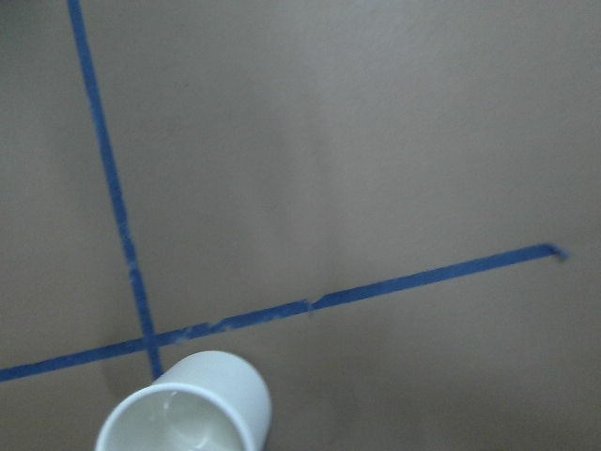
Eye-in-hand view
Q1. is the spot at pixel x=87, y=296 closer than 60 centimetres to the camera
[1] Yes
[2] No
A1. 1

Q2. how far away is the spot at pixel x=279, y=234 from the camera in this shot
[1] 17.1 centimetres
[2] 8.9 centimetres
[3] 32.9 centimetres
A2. 3

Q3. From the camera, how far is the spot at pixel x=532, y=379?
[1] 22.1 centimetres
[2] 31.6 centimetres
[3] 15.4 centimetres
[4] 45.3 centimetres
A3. 2

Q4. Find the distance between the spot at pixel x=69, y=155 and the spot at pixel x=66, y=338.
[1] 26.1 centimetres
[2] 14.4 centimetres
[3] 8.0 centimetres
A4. 2

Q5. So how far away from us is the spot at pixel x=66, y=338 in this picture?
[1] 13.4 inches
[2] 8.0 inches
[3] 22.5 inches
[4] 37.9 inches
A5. 1

